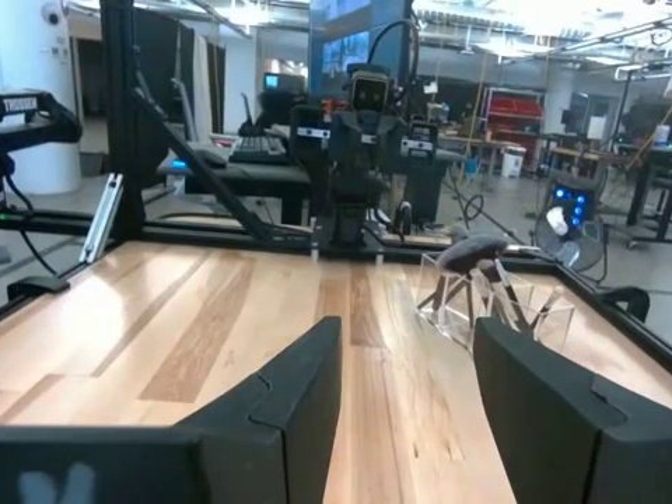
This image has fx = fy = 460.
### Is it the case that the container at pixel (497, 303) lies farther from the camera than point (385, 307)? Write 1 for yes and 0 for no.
0

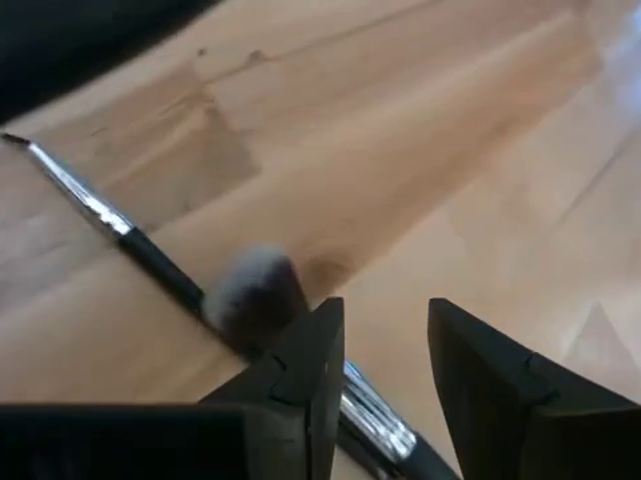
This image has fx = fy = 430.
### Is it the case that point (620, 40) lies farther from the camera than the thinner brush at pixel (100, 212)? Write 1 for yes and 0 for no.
1

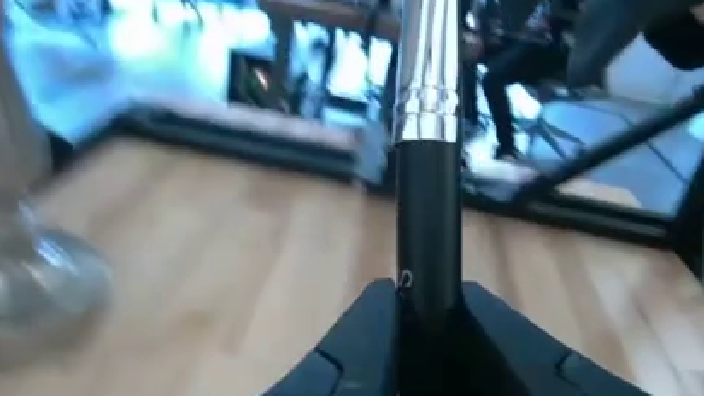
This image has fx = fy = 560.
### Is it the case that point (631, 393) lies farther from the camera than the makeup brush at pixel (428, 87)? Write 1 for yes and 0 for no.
0

